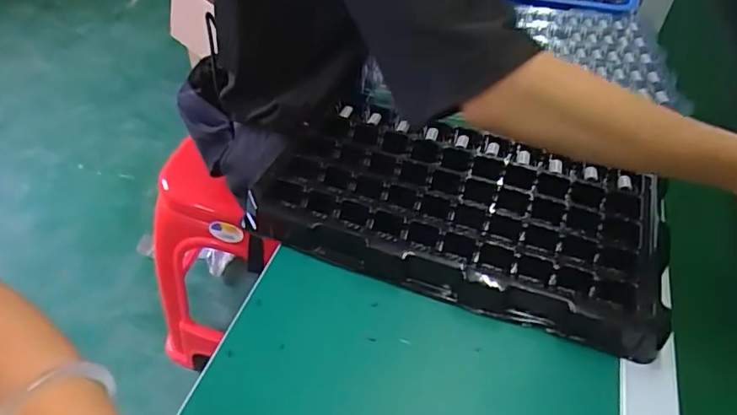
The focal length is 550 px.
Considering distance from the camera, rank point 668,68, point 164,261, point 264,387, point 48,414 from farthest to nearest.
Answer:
point 164,261
point 668,68
point 264,387
point 48,414

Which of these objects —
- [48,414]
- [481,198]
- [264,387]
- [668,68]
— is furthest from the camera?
[668,68]

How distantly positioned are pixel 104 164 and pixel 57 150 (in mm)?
155

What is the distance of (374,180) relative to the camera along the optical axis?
0.527 m

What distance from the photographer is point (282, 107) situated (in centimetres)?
65.2

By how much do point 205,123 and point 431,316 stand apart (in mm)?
468

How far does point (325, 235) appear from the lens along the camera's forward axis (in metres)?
0.476

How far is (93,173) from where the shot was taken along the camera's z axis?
152.2cm

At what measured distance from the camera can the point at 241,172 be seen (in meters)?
0.715

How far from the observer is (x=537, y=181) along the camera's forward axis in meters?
0.531

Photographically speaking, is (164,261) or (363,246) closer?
(363,246)

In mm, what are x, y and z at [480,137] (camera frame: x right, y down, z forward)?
(118, -74, 581)

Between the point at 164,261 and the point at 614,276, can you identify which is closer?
the point at 614,276

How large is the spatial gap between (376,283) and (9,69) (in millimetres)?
1778

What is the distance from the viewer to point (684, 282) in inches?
21.26

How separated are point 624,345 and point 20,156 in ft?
5.358

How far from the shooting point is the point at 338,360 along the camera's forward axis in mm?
421

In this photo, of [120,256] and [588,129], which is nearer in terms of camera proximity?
[588,129]

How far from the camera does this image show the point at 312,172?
53.1cm

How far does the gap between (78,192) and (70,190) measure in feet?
0.088

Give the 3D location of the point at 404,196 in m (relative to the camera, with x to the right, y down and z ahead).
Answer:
(0.033, -0.010, 0.513)

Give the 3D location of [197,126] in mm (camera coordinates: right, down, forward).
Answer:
(-240, -114, 771)

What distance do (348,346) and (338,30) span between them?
0.313m
